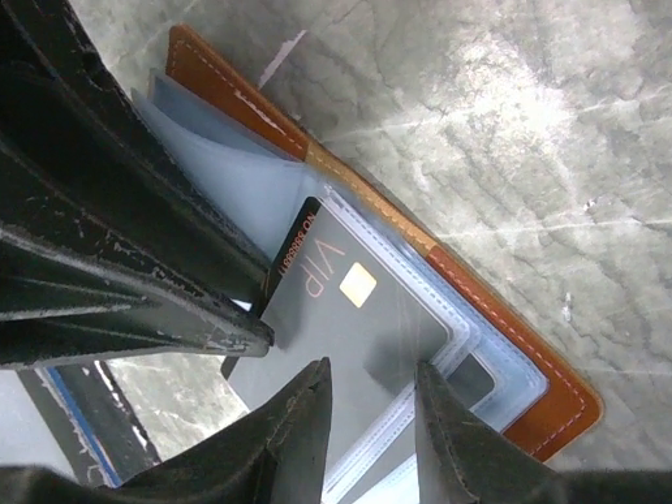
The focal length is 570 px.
Q: Is the target, the brown cover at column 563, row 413, left or right of where the fingers are? Tell me briefly.
A: Confirmed: right.
Q: Find the depth of the dark grey VIP card at column 345, row 313. Round it. Answer in a sentence.
A: It's roughly 6 inches from the lens.
